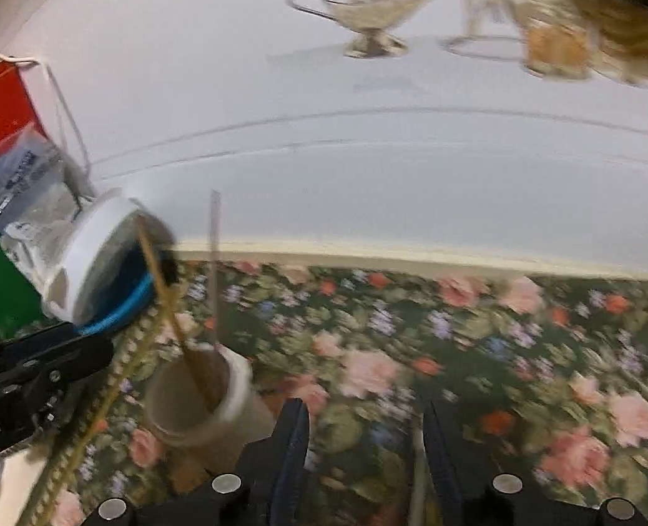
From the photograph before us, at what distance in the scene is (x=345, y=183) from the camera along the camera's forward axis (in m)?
0.385

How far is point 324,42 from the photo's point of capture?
29.1cm

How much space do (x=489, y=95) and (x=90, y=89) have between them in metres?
0.458

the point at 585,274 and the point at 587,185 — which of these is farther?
the point at 585,274

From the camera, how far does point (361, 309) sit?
41.5cm

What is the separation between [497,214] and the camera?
1.124 feet

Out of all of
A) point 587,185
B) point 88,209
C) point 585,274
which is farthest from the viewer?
point 88,209

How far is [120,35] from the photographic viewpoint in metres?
0.334

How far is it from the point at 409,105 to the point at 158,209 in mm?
372

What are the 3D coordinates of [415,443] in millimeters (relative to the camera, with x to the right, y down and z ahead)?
(75, 149, 289)

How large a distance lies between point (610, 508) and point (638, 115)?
0.313m

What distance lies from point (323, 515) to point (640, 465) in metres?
0.275

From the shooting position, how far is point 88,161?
0.490m

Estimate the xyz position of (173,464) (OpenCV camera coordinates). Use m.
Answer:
(-0.154, 0.191, 0.321)

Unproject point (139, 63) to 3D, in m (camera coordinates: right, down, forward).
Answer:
(-0.208, -0.229, 0.355)

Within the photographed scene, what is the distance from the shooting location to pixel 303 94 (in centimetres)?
33.3

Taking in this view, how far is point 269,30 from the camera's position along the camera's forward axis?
29.6cm

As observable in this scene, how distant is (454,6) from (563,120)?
12.6 cm

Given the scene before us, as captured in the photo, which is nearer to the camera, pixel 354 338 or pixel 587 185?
pixel 587 185

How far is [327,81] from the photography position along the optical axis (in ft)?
1.038

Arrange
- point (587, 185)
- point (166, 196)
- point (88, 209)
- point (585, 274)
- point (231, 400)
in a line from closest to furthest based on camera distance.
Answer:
point (231, 400), point (587, 185), point (585, 274), point (88, 209), point (166, 196)

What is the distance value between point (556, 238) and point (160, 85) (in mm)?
444
